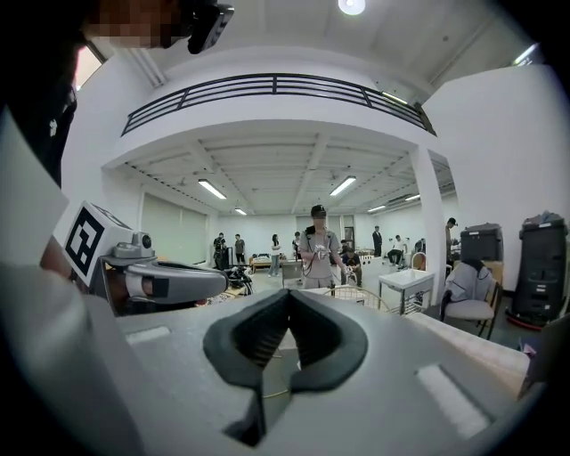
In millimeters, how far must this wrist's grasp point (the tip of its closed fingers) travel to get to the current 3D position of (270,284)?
4238

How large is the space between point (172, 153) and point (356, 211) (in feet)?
18.911

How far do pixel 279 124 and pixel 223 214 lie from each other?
4624 millimetres

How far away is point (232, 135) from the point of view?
168.9 cm

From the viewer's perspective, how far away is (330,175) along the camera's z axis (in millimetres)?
3160

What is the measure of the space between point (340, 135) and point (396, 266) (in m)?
5.355

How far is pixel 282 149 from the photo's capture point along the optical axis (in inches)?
83.02

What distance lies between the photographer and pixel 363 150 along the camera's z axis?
2.101 metres

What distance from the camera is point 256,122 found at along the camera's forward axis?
1.268 meters

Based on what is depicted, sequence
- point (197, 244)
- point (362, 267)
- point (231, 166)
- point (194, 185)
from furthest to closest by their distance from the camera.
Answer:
point (197, 244)
point (362, 267)
point (194, 185)
point (231, 166)

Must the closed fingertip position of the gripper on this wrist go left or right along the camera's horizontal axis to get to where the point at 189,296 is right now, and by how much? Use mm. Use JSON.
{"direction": "left", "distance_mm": 93}

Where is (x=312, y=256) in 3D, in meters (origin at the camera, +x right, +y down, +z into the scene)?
(0.287, 0.415, 1.611)

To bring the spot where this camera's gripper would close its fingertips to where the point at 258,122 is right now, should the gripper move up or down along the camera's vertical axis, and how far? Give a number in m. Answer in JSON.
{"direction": "up", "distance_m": 1.184}

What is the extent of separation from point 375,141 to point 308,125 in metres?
1.018

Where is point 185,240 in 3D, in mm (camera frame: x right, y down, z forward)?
(-3723, 598, 4102)

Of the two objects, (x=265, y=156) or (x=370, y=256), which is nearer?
(x=265, y=156)

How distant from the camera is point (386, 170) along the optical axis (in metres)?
2.666

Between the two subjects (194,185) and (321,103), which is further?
(194,185)

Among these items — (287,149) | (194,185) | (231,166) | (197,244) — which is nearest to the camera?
(287,149)

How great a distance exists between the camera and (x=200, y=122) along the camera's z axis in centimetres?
119.2

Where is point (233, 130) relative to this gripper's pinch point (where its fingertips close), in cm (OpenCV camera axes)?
(-65.2, -116.5, 123.6)

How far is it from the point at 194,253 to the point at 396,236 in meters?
8.057

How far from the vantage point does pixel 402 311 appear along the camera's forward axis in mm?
1146

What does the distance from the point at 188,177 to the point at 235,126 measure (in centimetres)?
229.7

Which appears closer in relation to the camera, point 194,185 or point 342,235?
point 194,185

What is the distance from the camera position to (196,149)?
1.681 meters

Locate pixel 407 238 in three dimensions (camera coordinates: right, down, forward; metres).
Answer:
(4.591, 0.575, 4.170)
